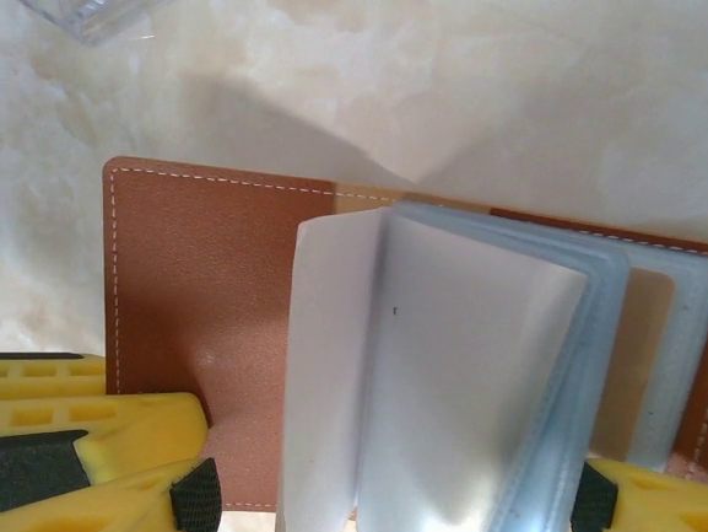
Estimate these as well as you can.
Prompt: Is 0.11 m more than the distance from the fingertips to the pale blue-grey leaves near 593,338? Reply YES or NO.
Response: YES

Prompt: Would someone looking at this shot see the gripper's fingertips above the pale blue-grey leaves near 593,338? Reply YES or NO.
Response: NO

